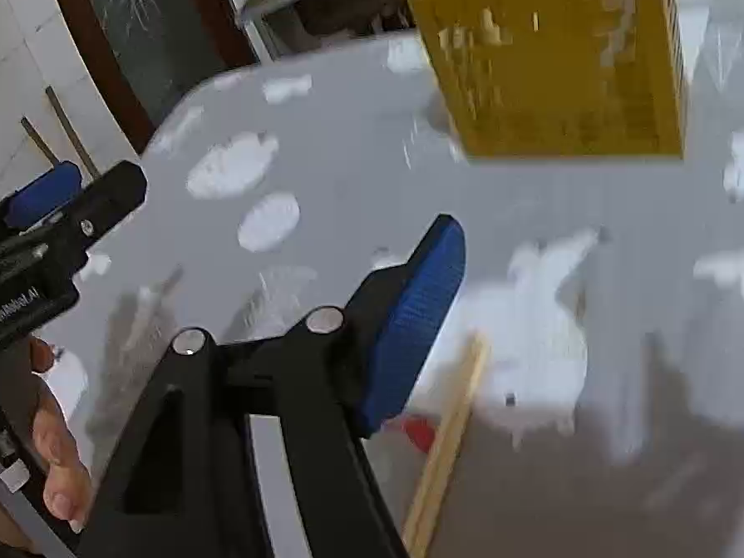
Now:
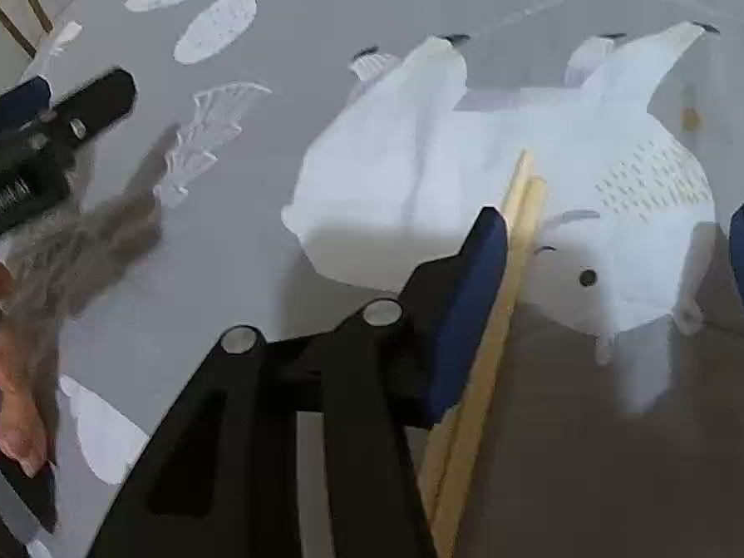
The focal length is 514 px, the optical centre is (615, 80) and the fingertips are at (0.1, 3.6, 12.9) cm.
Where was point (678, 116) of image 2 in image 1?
[574, 300]
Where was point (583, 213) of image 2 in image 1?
[510, 366]
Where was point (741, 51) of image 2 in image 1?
[626, 252]
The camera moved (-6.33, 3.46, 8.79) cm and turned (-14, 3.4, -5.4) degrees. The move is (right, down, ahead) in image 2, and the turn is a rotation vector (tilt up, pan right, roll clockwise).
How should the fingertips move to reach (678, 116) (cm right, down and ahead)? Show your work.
In image 1: (574, 300)
Lens distortion: large, but it has little effect on this depth
Corrected for the turn = (574, 300) rotated by (14, -3.4, 5.4) degrees = (533, 158)
Shift in x = 533 - 678 = -145 px
Pixels from centre = 533 - 615 = -82 px
Depth = (focal length · move right - pixels from centre · move ahead) / shift = (514 · (-6.33) - (-82) · 8.79) / (-145) = (-3253.62 - (-720.78)) / (-145) = -2532.84 / (-145) = 17.5 cm
Right of the camera = (x - centre x) · depth / focal length = (678 - 615) · 17.5 / 514 = 2.1 cm
Down from the camera = (y - centre y) · depth / focal length = (116 - 80) · 17.5 / 514 = 1.2 cm
From the fingertips = (right, down, depth) - fingertips = (2.1, 1.2, 17.5) - (0.1, 3.6, 12.9) = (2.0, -2.4, 4.6) cm
Between the fingers? no
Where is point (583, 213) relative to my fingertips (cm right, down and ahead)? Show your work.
In image 1: (510, 366)
Lens distortion: too large to triangulate
Estimated depth ≈ 14.5 cm
Right of the camera = (x - centre x) · depth / focal length = (583 - 615) · 14.5 / 514 = -0.9 cm
Down from the camera = (y - centre y) · depth / focal length = (213 - 80) · 14.5 / 514 = 3.8 cm
From the fingertips = (right, down, depth) - fingertips = (-0.9, 3.8, 14.5) - (0.1, 3.6, 12.9) = (-1.0, 0.2, 1.6) cm
Between the fingers? maybe
